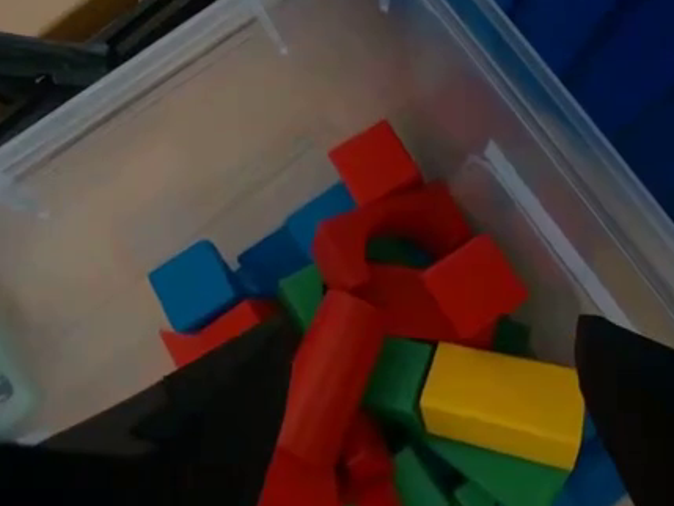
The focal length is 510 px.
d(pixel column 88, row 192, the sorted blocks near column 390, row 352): 0.203 m
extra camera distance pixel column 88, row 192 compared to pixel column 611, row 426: 0.218 m
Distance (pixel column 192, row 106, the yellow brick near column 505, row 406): 0.232 m
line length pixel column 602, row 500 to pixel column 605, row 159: 0.178 m
